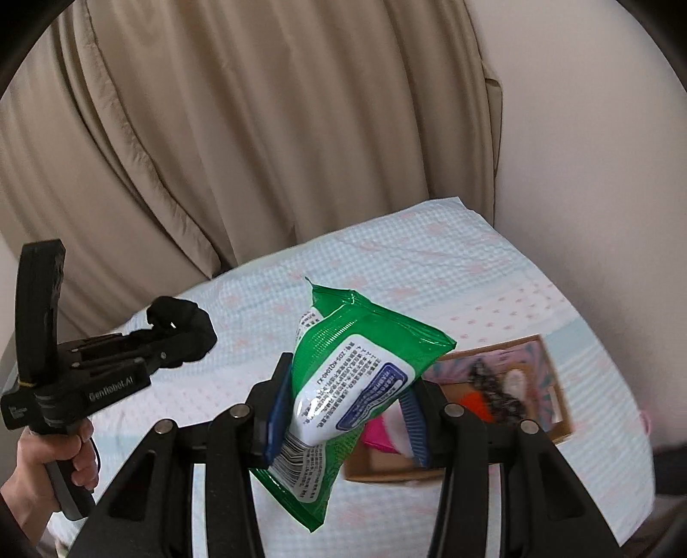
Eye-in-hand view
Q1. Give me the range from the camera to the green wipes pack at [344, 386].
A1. ~8.4 centimeters

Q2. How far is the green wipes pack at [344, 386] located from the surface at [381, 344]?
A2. ~2.0 centimeters

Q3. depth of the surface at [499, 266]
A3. ~55.2 centimeters

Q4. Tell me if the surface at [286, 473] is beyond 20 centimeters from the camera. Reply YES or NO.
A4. NO

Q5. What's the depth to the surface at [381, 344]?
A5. ~9.2 centimeters

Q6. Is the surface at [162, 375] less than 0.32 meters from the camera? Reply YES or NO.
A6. NO

